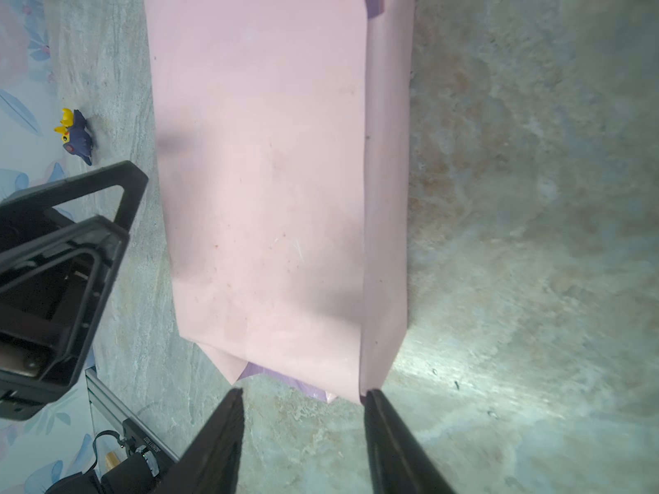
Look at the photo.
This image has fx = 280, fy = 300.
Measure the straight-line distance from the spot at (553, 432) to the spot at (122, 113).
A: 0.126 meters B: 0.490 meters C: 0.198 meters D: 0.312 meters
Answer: B
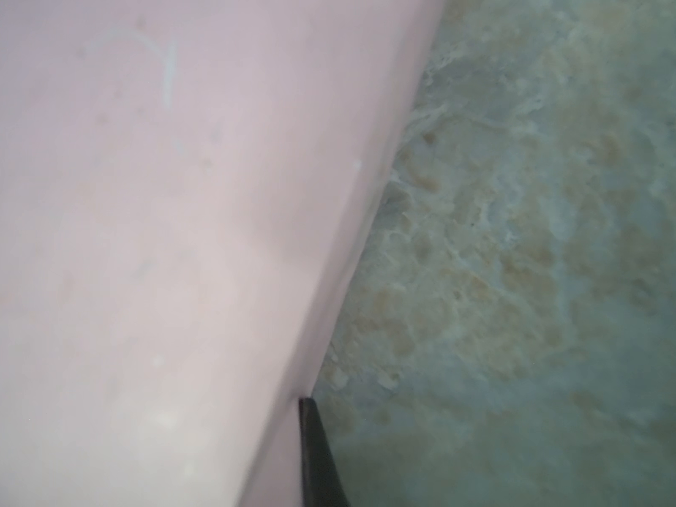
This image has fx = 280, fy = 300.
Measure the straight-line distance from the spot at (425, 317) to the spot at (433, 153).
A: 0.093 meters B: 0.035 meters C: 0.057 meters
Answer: C
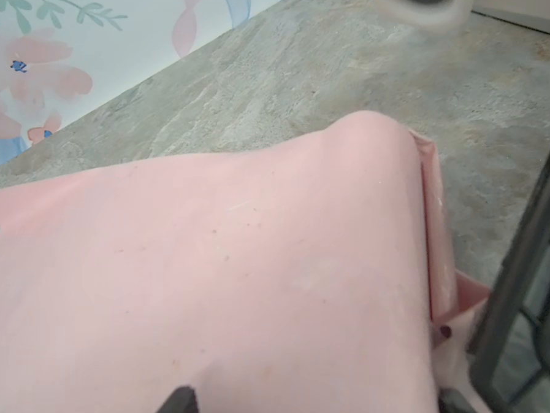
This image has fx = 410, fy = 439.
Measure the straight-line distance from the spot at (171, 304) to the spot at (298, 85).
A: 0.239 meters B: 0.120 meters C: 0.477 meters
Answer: A
